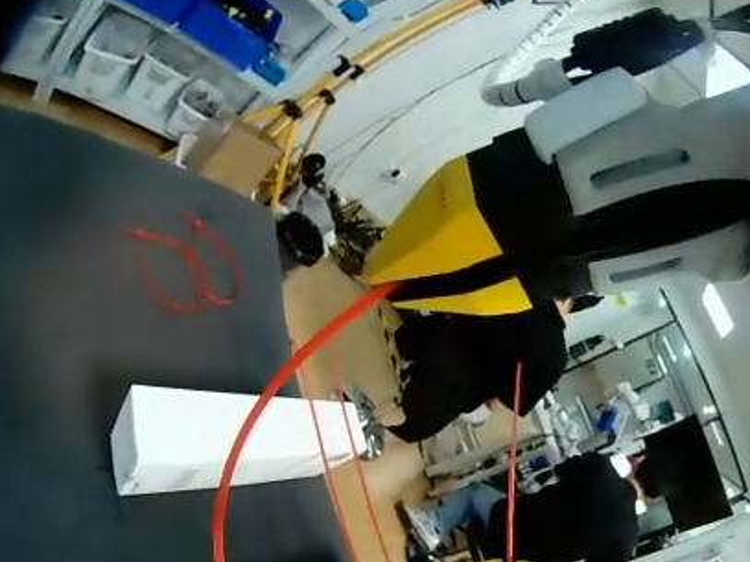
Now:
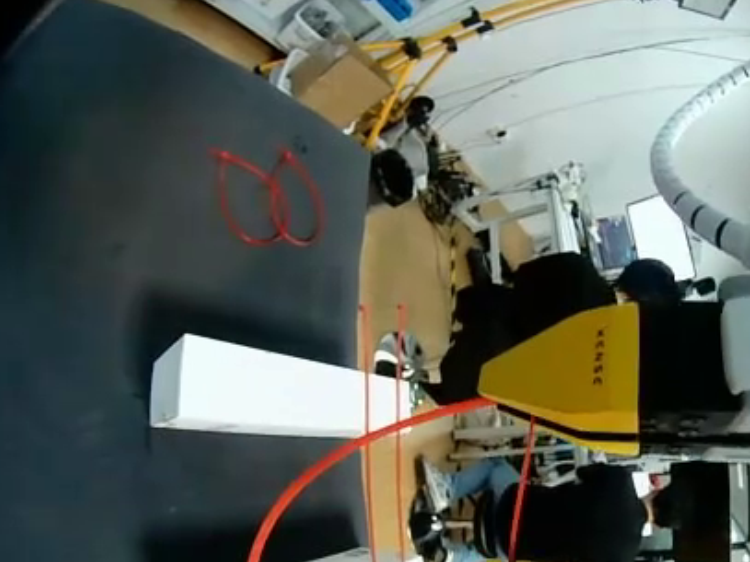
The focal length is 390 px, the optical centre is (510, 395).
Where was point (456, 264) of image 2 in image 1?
[383, 310]
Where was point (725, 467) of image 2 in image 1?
[697, 424]
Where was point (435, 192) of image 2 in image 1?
[346, 245]
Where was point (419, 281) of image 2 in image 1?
[351, 334]
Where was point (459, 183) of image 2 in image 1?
[367, 231]
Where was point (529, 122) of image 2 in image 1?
[419, 155]
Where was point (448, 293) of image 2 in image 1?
[383, 339]
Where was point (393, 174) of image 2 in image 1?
[301, 234]
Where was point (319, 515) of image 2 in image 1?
[304, 558]
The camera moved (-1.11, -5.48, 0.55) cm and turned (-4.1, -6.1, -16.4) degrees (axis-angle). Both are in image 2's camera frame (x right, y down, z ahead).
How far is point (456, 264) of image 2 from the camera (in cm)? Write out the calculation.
Same point in image 1: (383, 310)
Lens distortion: too large to triangulate
Estimated depth ≈ 242.9 cm
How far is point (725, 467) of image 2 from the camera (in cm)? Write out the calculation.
Same point in image 1: (697, 424)
Lens distortion: too large to triangulate
Estimated depth ≈ 184.7 cm
